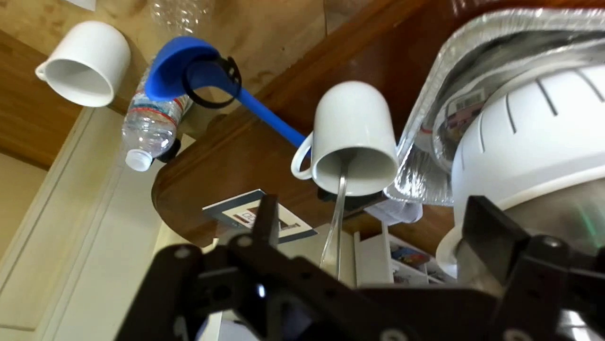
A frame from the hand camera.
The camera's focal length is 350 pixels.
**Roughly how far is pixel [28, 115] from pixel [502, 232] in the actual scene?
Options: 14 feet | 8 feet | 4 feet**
8 feet

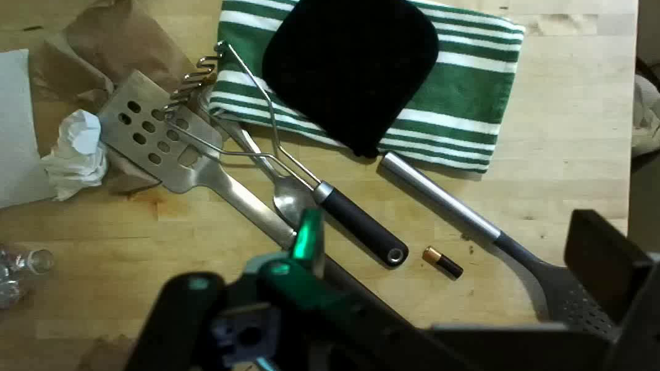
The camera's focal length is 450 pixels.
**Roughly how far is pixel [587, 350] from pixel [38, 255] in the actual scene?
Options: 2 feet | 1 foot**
2 feet

